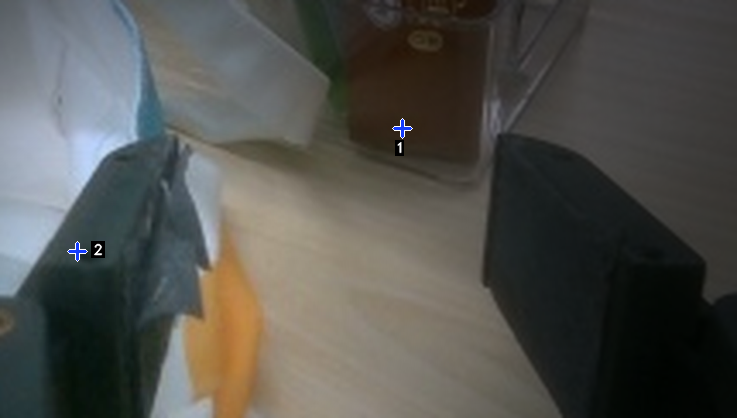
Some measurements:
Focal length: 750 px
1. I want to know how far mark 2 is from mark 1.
23.3 cm or so.
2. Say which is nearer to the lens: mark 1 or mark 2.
Mark 2.
